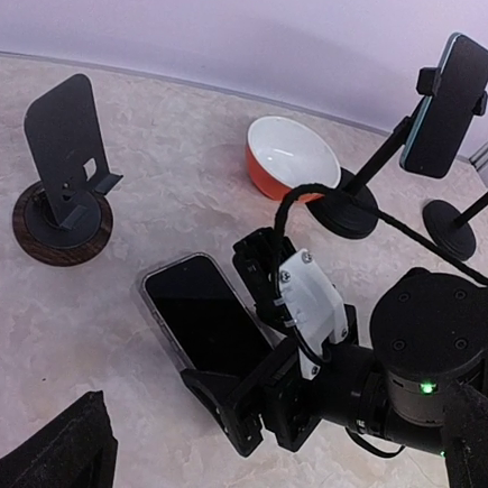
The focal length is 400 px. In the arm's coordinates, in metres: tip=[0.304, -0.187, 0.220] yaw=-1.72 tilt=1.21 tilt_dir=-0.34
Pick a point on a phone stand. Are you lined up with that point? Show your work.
Phone stand: pixel (63, 212)
Where the gripper would land if it went straight down: (143, 463)
Error right in the image: about -0.097 m
Error up in the image: about 0.155 m
Image right, in the arm's axes = (cos(yaw), sin(yaw)) = (cos(-1.72), sin(-1.72)) = (-0.149, -0.989)
Image up, in the arm's axes = (-sin(yaw), cos(yaw)) = (0.989, -0.149)
Move = error right * image right + error up * image up = -0.097 * (-0.149, -0.989) + 0.155 * (0.989, -0.149) = (0.168, 0.073) m
Target = tip + move = (0.304, -0.187) + (0.168, 0.073) = (0.472, -0.114) m
Length of the move = sqrt(0.168^2 + 0.073^2) = 0.183 m
Lined up (within 0.02 m)? 0.183 >= 0.02, so no
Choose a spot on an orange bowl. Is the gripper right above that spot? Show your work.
Orange bowl: pixel (287, 156)
Where the gripper would land if it went straight down: (143, 463)
Error right in the image: about 0.111 m
Error up in the image: about 0.348 m
Image right, in the arm's axes = (cos(yaw), sin(yaw)) = (cos(-1.72), sin(-1.72)) = (-0.149, -0.989)
Image up, in the arm's axes = (-sin(yaw), cos(yaw)) = (0.989, -0.149)
Move = error right * image right + error up * image up = 0.111 * (-0.149, -0.989) + 0.348 * (0.989, -0.149) = (0.328, -0.162) m
Target = tip + move = (0.304, -0.187) + (0.328, -0.162) = (0.632, -0.349) m
Length of the move = sqrt(0.328^2 + (-0.162)^2) = 0.366 m
Lined up (within 0.02 m)? 0.366 >= 0.02, so no
